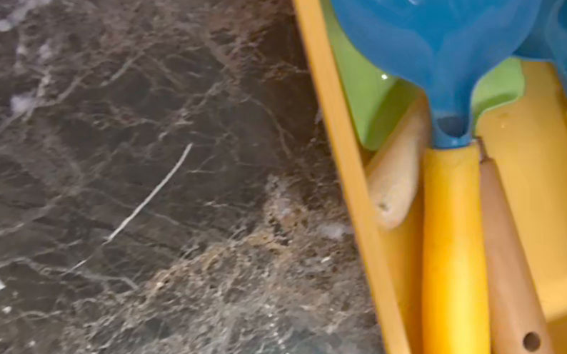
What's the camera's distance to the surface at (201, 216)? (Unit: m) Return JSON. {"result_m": 0.188}
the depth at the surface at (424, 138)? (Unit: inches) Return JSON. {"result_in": 6.4}
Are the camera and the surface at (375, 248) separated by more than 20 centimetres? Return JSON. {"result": false}
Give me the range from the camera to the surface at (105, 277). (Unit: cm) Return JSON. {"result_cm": 18.5}
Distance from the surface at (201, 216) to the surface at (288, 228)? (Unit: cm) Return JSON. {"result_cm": 3.4}
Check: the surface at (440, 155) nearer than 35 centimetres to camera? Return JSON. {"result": true}
